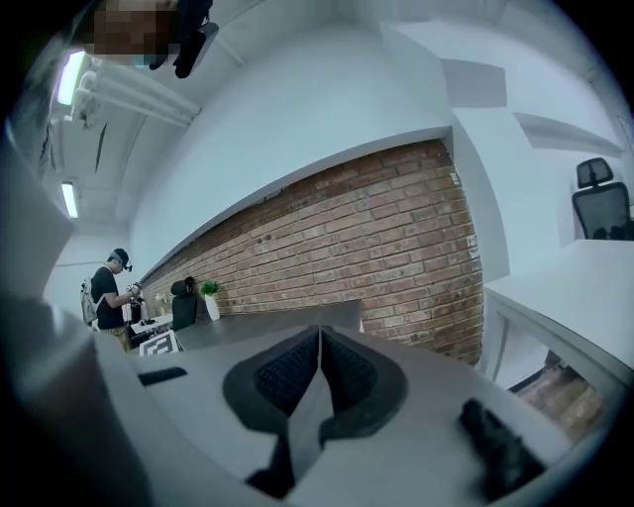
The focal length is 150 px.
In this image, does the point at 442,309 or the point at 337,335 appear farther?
the point at 442,309

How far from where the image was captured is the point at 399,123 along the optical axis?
0.485 meters

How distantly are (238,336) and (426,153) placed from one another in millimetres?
1272

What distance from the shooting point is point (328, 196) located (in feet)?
2.442

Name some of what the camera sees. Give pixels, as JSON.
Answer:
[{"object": "black office chair", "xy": [599, 198]}]

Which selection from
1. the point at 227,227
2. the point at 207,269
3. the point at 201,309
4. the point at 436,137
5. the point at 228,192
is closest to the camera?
the point at 436,137

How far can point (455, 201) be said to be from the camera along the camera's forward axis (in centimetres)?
54.9

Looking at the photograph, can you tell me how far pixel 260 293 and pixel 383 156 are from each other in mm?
1066

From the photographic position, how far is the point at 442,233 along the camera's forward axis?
58.2 centimetres

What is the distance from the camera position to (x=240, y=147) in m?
0.768

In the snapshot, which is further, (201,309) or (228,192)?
(201,309)

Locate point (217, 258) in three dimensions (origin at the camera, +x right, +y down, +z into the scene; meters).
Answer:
(-0.801, 0.046, 1.048)

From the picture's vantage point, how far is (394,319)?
0.668 meters

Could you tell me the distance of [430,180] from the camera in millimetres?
581

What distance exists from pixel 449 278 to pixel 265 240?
101.3 centimetres

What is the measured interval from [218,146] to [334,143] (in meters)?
0.907

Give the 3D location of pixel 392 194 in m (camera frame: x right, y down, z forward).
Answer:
(0.351, -0.280, 0.646)

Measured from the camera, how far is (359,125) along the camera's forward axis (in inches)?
21.36
